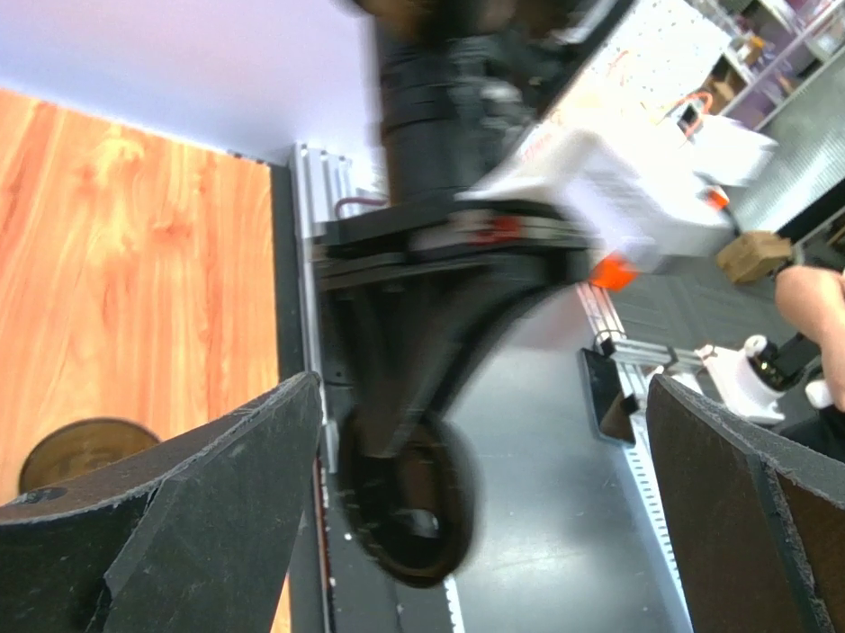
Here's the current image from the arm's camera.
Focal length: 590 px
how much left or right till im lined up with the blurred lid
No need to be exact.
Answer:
Left by 34 millimeters
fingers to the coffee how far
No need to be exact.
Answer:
420 millimeters
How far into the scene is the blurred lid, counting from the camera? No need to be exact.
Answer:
263 millimeters
